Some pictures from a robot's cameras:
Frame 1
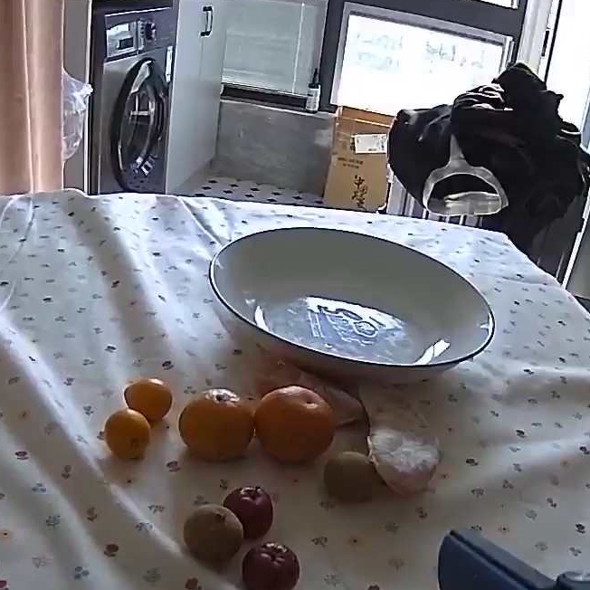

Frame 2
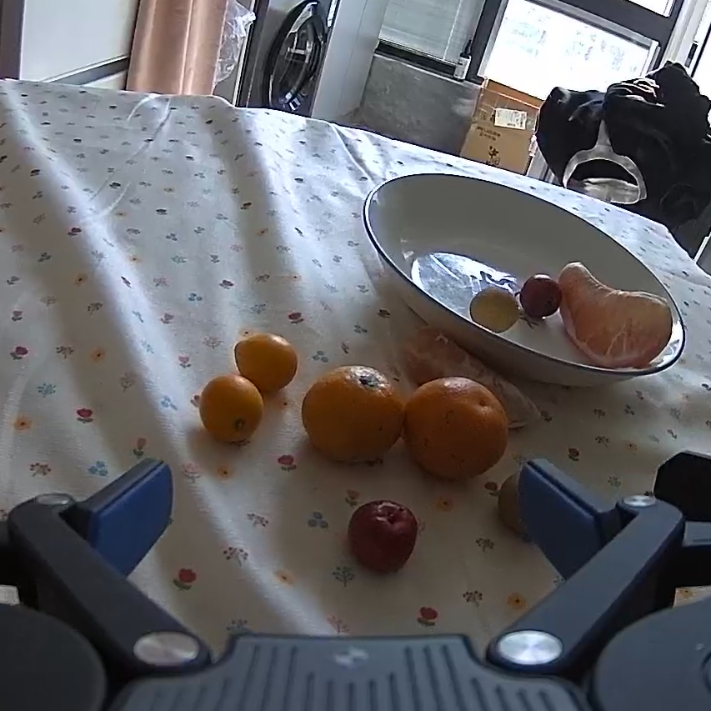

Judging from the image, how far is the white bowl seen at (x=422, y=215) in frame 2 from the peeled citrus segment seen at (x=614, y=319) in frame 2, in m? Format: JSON {"estimate_m": 0.142}
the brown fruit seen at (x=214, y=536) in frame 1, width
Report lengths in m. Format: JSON {"estimate_m": 0.028}
